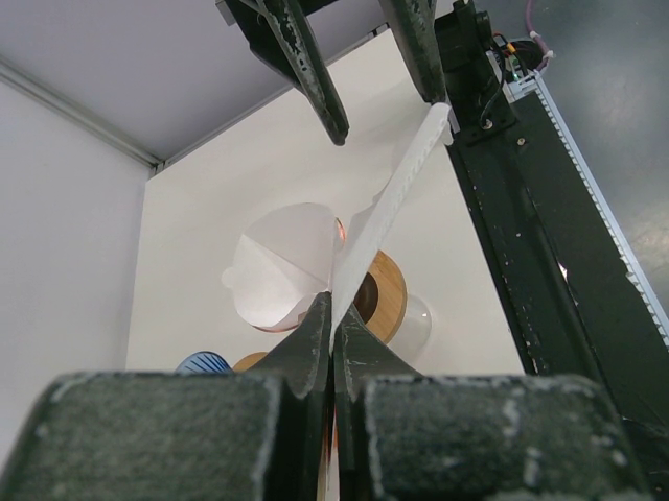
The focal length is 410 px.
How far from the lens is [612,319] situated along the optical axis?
410 millimetres

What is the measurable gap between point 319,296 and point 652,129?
0.500 metres

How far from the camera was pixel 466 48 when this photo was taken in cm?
48.8

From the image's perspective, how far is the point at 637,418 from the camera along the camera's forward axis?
1.224 ft

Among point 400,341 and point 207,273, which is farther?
point 207,273

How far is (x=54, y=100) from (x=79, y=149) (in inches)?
4.25

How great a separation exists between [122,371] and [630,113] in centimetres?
93.0

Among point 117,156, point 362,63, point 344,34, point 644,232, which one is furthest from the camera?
point 117,156

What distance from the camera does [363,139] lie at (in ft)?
2.228

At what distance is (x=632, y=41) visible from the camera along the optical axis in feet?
1.647

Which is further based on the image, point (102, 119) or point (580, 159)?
point (102, 119)

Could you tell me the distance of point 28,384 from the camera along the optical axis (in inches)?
26.17

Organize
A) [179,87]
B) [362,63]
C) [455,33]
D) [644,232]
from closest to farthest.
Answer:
[644,232] < [455,33] < [362,63] < [179,87]

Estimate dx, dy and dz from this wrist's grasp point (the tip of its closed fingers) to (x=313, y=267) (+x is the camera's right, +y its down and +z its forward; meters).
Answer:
(-0.019, -0.006, 0.188)

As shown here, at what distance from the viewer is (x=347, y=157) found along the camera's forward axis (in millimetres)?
684

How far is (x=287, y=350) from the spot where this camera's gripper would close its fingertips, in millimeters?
57

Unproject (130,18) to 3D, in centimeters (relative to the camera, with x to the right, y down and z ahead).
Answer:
(-39.2, -44.4, 76.2)

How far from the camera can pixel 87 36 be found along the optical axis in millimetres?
781

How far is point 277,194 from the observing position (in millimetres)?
742

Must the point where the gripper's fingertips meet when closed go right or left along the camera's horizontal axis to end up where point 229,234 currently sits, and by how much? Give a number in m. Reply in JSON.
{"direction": "left", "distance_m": 0.205}

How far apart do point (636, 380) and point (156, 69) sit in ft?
3.165

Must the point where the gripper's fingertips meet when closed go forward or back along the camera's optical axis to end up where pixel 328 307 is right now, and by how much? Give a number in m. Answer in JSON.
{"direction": "back", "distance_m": 0.021}

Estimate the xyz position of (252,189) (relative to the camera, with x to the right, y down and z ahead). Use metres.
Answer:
(-0.165, -0.124, 0.786)

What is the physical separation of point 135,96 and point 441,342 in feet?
2.776

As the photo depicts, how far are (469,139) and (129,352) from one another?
2.433 ft

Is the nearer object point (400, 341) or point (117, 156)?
point (400, 341)

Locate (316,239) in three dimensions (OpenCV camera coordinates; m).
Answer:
(-0.018, -0.012, 0.342)
